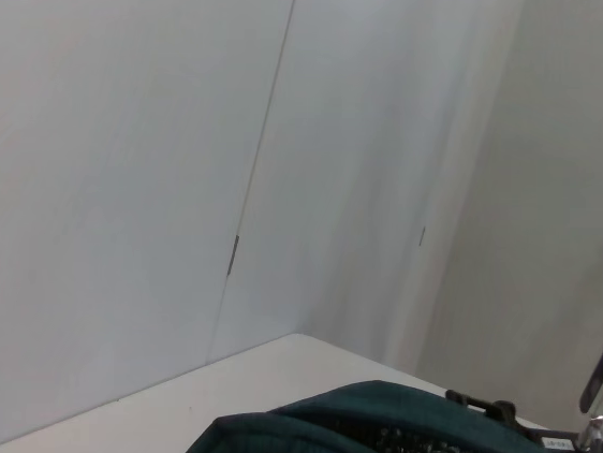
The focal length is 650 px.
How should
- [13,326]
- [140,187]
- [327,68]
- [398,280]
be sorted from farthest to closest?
[398,280] > [327,68] > [140,187] > [13,326]

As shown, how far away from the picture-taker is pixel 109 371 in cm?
54.1

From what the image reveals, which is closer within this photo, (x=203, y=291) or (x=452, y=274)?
(x=203, y=291)

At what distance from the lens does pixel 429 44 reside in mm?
1022

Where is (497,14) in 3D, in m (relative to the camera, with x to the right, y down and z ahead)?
(0.401, -0.435, 1.357)

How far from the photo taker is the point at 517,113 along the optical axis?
5.190 ft

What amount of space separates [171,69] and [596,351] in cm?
138.7

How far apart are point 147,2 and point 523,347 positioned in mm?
1409

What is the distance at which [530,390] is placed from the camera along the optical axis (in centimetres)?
162.2

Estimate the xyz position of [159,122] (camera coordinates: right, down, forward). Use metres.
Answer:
(-0.109, -0.080, 0.500)

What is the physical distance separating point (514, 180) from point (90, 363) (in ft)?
4.252

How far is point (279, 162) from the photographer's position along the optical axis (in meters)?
0.696

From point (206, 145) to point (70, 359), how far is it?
206mm

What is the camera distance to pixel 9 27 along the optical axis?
361 millimetres

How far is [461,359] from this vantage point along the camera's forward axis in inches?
66.10

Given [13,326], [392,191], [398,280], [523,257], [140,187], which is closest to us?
[13,326]

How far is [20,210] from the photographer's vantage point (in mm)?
406

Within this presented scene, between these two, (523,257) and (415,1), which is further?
(523,257)

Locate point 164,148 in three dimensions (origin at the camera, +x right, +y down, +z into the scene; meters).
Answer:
(-0.108, -0.062, 0.515)

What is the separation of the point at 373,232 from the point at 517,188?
0.674m

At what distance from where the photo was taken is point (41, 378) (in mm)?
470

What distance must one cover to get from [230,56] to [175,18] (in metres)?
0.083

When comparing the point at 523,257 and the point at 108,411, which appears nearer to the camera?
the point at 108,411
